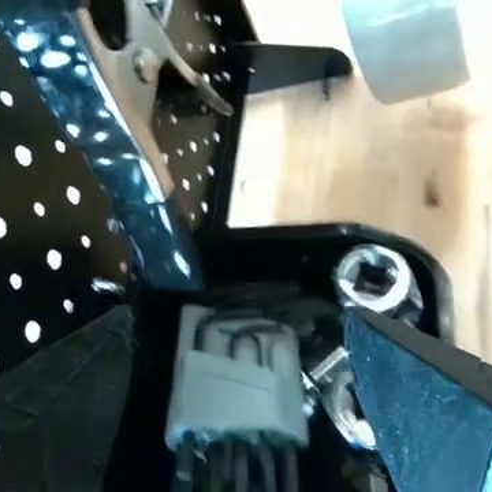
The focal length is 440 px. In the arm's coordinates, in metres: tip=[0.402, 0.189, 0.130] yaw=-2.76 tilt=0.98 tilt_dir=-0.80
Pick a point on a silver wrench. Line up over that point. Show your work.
Silver wrench: pixel (114, 152)
Where the gripper would land: (297, 363)
Error right in the image ≈ -0.018 m
Error up in the image ≈ 0.036 m
Image right, in the arm's axes = (cos(yaw), sin(yaw)) = (cos(-2.76), sin(-2.76)) = (-0.928, -0.372)
Image up, in the arm's axes = (-sin(yaw), cos(yaw)) = (0.372, -0.928)
Move = error right × image right + error up × image up = -0.018 × (-0.928, -0.372) + 0.036 × (0.372, -0.928) = (0.030, -0.027) m
New position = tip + move = (0.402, 0.189) + (0.030, -0.027) = (0.432, 0.162) m
Length of the move = √(0.030² + (-0.027)²) = 0.040 m
Lined up to begin with (within 0.02 m)? 0.040 ≥ 0.02, so no
